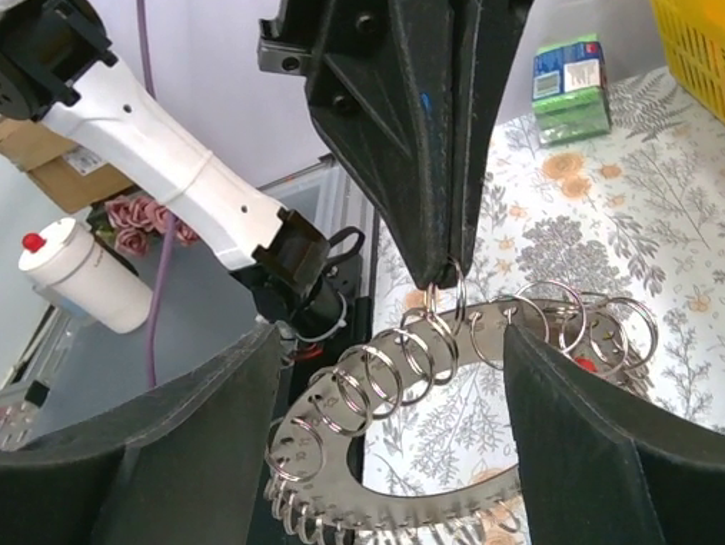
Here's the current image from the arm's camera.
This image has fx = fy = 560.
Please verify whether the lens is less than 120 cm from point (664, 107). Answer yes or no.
yes
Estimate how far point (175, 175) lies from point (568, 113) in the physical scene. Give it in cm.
41.0
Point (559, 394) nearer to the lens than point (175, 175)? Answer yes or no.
yes
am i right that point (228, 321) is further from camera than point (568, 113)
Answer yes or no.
yes
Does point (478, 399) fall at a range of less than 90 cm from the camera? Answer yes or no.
yes
